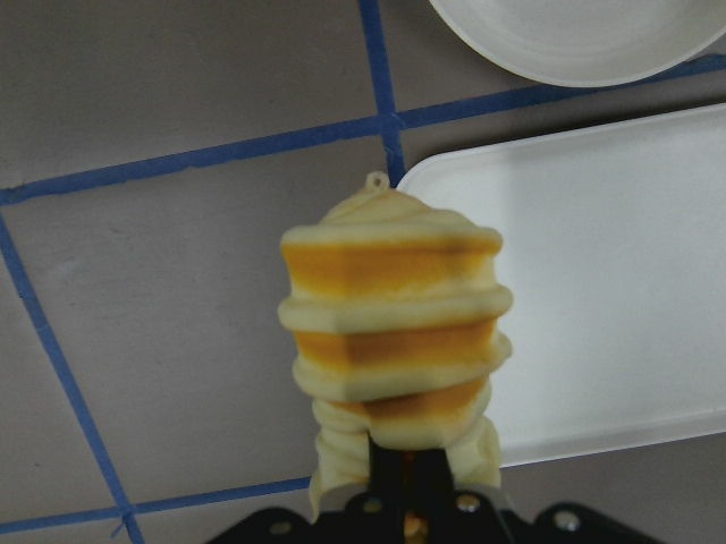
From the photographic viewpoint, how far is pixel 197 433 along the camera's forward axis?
0.366m

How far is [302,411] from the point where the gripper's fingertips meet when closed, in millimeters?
211

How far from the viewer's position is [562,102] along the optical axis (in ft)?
0.952

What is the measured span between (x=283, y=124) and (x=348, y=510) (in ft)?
0.745

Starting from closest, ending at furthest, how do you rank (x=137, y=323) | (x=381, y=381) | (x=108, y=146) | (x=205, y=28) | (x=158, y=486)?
(x=381, y=381) < (x=205, y=28) < (x=108, y=146) < (x=137, y=323) < (x=158, y=486)

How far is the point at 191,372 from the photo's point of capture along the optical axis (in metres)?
0.348

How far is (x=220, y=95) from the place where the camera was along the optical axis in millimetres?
286

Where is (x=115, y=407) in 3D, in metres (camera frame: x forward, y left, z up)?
(0.357, 0.170, -0.092)

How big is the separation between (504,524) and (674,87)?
10.83 inches

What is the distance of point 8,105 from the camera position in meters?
0.286

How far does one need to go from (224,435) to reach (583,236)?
27.1cm

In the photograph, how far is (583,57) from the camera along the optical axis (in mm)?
273

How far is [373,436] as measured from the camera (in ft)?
0.430

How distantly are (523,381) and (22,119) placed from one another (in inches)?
13.34

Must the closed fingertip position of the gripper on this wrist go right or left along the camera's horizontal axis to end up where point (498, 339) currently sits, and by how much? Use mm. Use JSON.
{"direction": "right", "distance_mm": 24}

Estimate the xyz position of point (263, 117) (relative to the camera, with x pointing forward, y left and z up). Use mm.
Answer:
(290, 56, 85)

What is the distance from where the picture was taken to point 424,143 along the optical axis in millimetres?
297

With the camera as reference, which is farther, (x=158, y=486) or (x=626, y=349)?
(x=158, y=486)

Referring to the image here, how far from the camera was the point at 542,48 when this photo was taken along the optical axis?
0.274m

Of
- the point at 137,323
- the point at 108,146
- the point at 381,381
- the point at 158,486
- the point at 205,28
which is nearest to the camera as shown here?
the point at 381,381

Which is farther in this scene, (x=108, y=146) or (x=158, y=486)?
(x=158, y=486)

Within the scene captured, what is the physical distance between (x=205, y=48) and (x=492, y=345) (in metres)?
0.228

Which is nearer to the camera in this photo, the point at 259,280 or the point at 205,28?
the point at 205,28

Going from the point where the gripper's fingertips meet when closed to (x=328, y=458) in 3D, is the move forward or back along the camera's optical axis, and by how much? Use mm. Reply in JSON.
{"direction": "back", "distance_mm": 19}

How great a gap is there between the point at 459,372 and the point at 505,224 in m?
0.200

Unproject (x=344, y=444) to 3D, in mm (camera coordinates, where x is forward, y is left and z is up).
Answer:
(137, 5, -45)

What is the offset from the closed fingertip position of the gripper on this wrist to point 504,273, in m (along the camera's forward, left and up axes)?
(0.163, -0.073, 0.057)
